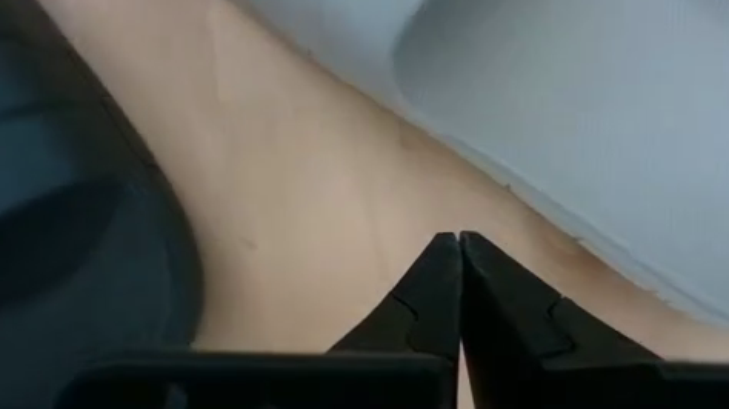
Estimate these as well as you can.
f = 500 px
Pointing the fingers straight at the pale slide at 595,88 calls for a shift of 5.9cm right and 2.3cm up.
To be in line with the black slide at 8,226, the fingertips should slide 11.0cm left.
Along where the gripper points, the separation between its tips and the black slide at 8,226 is 1.7cm.
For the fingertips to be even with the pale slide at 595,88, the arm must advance 7.7cm.
